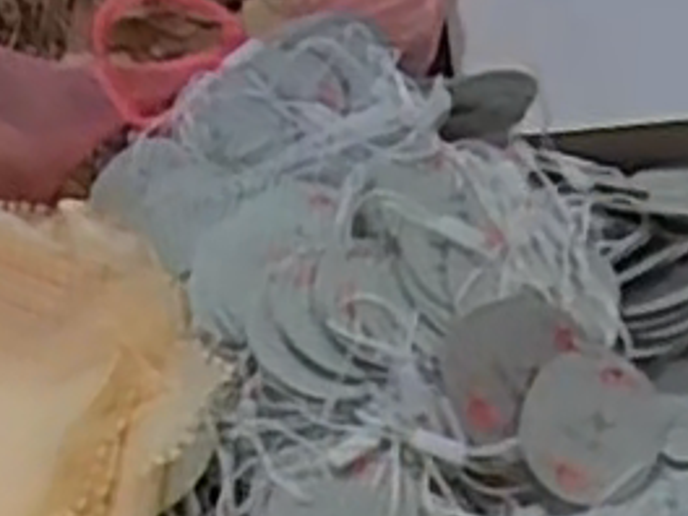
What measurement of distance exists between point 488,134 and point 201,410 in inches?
6.71

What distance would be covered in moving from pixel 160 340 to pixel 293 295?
0.055 metres

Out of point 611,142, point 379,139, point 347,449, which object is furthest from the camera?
point 611,142

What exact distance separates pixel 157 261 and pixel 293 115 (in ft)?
0.267

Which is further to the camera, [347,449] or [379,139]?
[379,139]

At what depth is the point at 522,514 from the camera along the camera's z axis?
0.557m

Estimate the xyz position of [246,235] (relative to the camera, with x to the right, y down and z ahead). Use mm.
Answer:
(-38, -9, 608)

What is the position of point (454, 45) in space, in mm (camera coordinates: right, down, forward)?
(54, -103, 769)

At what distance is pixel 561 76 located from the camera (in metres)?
1.057

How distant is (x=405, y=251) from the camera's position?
0.588 meters

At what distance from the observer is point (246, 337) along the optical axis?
57.4 cm

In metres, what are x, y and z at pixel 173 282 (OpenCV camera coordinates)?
(-0.066, 0.010, 0.606)

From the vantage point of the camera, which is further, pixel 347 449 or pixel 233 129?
pixel 233 129

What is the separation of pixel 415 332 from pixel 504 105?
0.423 ft

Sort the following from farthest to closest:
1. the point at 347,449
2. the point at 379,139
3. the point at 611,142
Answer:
the point at 611,142, the point at 379,139, the point at 347,449

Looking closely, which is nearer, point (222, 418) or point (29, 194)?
point (222, 418)

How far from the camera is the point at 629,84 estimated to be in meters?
1.063

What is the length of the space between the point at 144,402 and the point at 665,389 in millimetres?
191

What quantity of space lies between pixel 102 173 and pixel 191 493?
16.3 cm

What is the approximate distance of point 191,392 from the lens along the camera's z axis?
22.76 inches

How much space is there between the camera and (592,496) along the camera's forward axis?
562 mm

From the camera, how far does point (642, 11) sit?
3.232 ft

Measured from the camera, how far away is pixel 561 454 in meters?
0.565
